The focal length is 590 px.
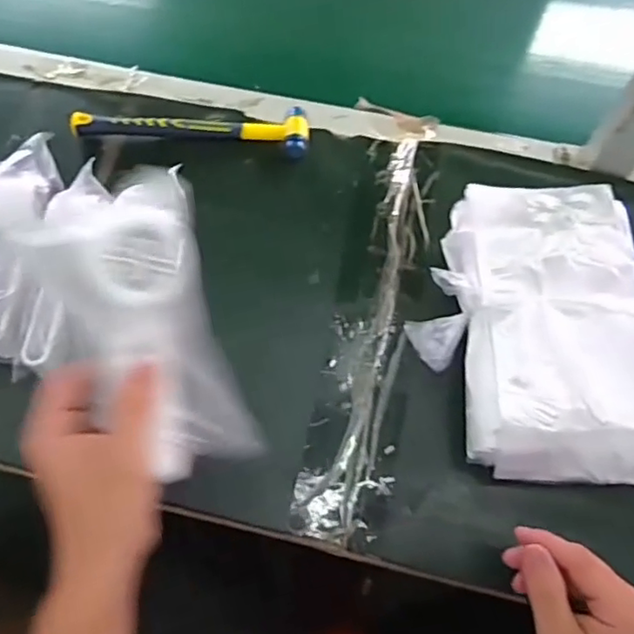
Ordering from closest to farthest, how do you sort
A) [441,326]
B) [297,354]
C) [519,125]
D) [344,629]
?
1. [441,326]
2. [297,354]
3. [344,629]
4. [519,125]

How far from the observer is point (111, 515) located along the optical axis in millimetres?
337

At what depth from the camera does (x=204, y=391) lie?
36.1 centimetres

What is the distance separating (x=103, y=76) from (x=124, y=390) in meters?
0.468

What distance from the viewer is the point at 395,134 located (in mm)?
640

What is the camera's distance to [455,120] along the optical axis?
3.229 ft

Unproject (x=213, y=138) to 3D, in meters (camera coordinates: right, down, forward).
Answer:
(-0.106, -0.183, 0.594)

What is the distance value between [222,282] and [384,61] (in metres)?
0.611

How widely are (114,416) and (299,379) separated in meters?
0.261

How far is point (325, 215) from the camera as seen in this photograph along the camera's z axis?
23.00 inches

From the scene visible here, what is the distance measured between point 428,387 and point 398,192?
0.202 m

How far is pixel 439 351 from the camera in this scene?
19.44 inches

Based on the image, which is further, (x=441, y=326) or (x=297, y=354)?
(x=297, y=354)

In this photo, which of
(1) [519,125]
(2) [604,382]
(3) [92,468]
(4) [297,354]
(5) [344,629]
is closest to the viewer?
(3) [92,468]

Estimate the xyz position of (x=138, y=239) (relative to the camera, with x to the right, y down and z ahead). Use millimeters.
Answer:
(-98, -43, 317)

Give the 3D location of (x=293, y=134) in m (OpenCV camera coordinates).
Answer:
(-0.026, -0.188, 0.600)

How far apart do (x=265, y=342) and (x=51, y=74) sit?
0.394 m

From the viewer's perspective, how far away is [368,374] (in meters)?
0.517

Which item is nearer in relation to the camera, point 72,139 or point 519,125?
point 72,139

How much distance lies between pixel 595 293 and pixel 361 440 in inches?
8.97

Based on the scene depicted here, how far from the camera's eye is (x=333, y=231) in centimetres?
57.9

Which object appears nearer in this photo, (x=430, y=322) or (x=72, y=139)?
(x=430, y=322)

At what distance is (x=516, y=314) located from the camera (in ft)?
1.590
